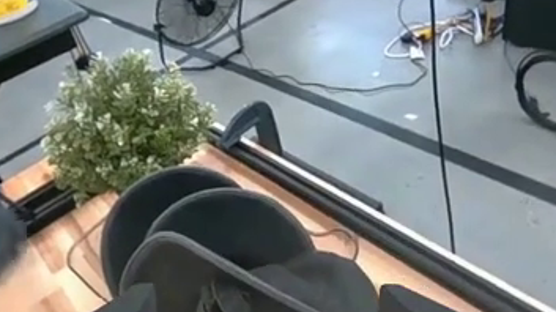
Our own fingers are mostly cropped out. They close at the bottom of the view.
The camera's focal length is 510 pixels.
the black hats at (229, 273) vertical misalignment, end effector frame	down 3.8in
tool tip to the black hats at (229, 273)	9.1in
